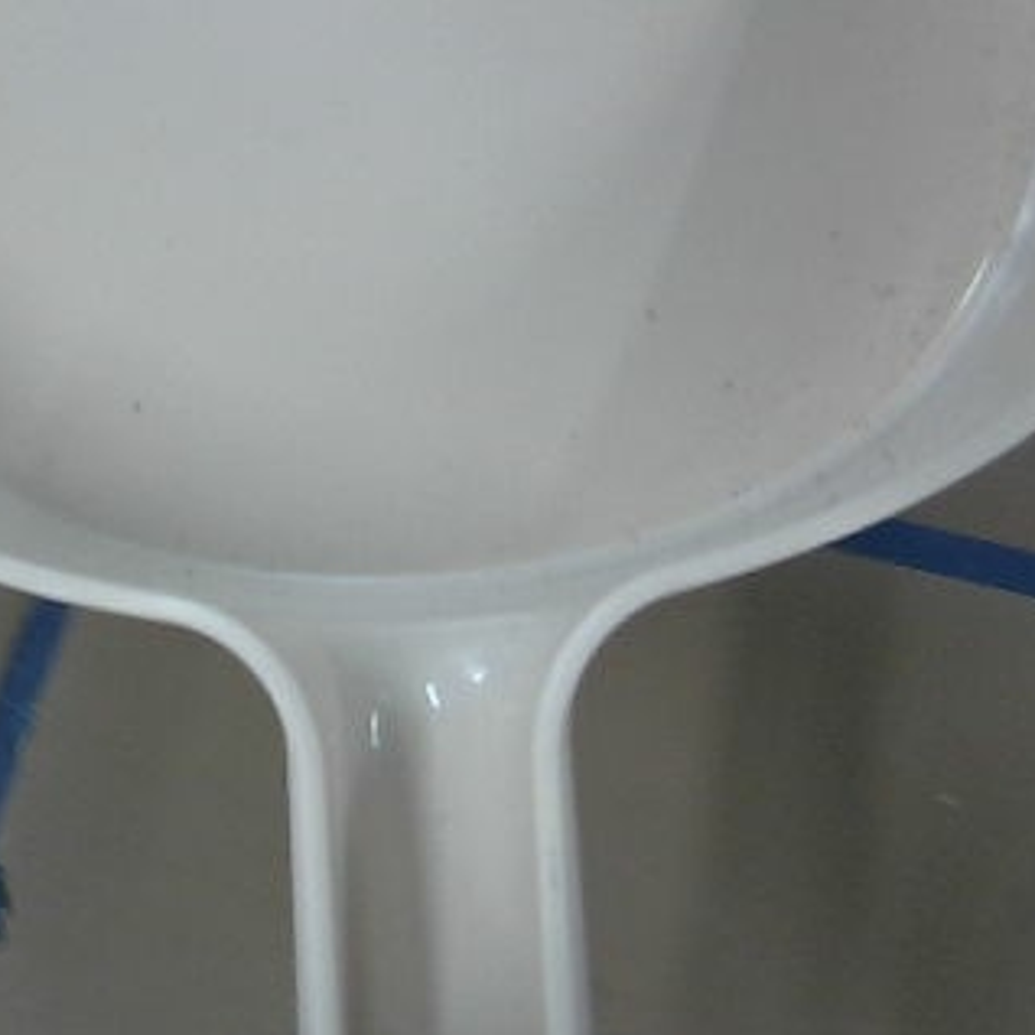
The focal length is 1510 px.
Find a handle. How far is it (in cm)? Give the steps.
Position in the image: (427, 733)
Edges: (302, 1006), (585, 994)
Span in the image = sqrt((585 - 302)**2 + (1006 - 994)**2) = 283 px
Actual span ~ 2.7 cm
Depth = focal length * actual span / span in the image = 1510 * 2.7 / 283 = 14.4 cm
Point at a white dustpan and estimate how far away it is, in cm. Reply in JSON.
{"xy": [375, 252], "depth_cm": 22.6}
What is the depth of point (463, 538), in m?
0.217
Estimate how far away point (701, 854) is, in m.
0.332
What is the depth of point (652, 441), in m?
0.216
